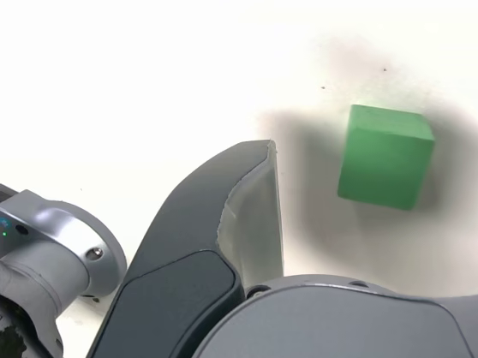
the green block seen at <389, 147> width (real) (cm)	4.0
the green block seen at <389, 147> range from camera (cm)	15.8
